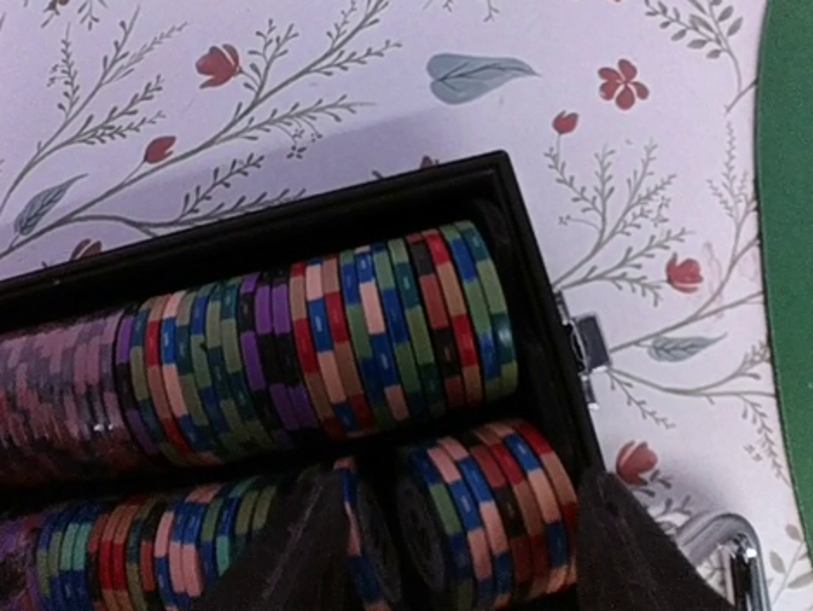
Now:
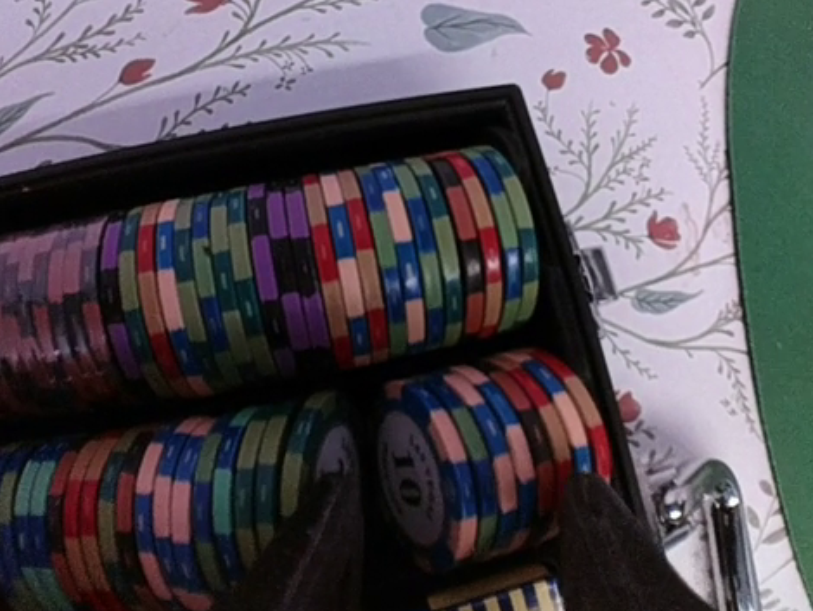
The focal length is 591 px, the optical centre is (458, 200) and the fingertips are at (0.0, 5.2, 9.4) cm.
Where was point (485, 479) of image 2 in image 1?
[458, 551]
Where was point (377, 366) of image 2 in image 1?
[373, 436]
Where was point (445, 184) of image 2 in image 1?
[419, 272]
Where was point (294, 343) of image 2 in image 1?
[287, 425]
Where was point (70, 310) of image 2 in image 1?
[92, 399]
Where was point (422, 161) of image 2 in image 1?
[403, 245]
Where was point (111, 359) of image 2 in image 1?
[131, 438]
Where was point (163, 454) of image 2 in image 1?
[174, 522]
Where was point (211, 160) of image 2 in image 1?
[211, 250]
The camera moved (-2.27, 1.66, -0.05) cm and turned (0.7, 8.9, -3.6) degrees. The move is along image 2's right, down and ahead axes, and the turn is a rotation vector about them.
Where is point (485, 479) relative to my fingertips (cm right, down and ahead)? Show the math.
In image 1: (458, 551)
Lens distortion: noticeable, but triangulation still works here
With the camera's turn undone = (458, 551) rotated by (-0.7, -8.9, 3.6) degrees = (342, 563)
Parallax in x = 342 - 485 = -143 px
Pixels from centre = 342 - 458 = -116 px
Depth = (focal length × move right - pixels from centre × move ahead) / parallax = (591 × (-2.27) - (-116) × (-0.05)) / (-143) = (-1341.57 - 5.8) / (-143) = -1347.37 / (-143) = 9.4 cm
Right of the camera ≈ 0.5 cm
Down from the camera ≈ 4.8 cm
Offset = (right, down, depth) - fingertips = (0.5, 4.8, 9.4) - (0.0, 5.2, 9.4) = (0.5, -0.4, 0.0) cm
Is that point where the fingertips would close? yes
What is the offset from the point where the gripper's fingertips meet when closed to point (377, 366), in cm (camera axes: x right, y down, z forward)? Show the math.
In image 1: (373, 436)
Lens distortion: small
With the camera's turn undone = (373, 436) rotated by (-0.7, -8.9, 3.6) degrees = (260, 444)
Parallax in x = 260 - 377 = -117 px
Pixels from centre = 260 - 458 = -198 px
Depth = (focal length × move right - pixels from centre × move ahead) / parallax = (591 × (-2.27) - (-198) × (-0.05)) / (-117) = (-1341.57 - 9.9) / (-117) = -1351.47 / (-117) = 11.6 cm
Right of the camera = (x - centre x) × depth / focal length = (377 - 458) × 11.6 / 591 = -1.6 cm
Down from the camera = (y - centre y) × depth / focal length = (366 - 200) × 11.6 / 591 = 3.3 cm
Offset = (right, down, depth) - fingertips = (-1.6, 3.3, 11.6) - (0.0, 5.2, 9.4) = (-1.6, -1.9, 2.2) cm
Is that point where the fingertips would close? no
